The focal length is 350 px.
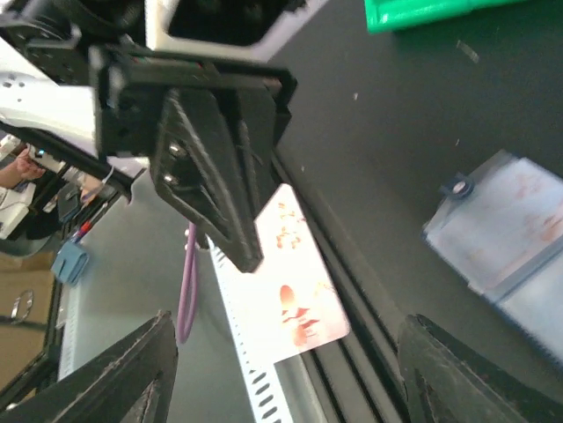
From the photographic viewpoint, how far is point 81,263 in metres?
0.704

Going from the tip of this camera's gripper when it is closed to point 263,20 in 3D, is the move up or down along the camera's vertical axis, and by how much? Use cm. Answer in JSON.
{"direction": "up", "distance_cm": 11.2}

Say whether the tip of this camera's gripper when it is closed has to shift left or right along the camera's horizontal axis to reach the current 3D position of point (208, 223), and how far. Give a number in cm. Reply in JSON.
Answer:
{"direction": "left", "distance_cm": 3.5}

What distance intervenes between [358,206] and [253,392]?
213mm

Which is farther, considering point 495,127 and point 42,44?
point 495,127

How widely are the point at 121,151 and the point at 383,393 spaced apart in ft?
0.832

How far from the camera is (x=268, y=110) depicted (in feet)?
0.541

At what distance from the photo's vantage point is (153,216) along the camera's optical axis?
623 mm

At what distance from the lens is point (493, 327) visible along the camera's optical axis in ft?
0.797

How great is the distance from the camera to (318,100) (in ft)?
1.574

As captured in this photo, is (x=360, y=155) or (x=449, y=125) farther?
(x=360, y=155)

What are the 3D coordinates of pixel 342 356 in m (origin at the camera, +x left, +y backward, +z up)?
(-0.056, -0.298, -0.125)

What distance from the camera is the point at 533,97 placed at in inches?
11.69

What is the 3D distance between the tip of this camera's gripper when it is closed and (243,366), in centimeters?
29.4

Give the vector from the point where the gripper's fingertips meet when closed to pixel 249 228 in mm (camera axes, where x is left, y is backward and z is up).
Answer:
(15, -48, 27)

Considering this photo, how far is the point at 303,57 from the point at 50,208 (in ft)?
3.400

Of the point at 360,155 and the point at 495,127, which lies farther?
the point at 360,155

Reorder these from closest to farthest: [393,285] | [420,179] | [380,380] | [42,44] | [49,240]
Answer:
[42,44]
[380,380]
[393,285]
[420,179]
[49,240]

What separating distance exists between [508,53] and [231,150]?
1.079 feet

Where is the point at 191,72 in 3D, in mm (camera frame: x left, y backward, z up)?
(38, -150, 61)

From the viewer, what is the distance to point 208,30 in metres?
0.138

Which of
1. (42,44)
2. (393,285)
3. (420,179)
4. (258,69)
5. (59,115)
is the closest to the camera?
(258,69)

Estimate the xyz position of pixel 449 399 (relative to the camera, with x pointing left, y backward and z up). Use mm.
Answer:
(-34, -68, -37)

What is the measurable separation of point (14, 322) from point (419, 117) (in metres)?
2.487

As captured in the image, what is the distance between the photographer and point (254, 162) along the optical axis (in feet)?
0.500

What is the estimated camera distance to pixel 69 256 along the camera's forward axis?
72.8 cm

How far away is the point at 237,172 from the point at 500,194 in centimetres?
22.3
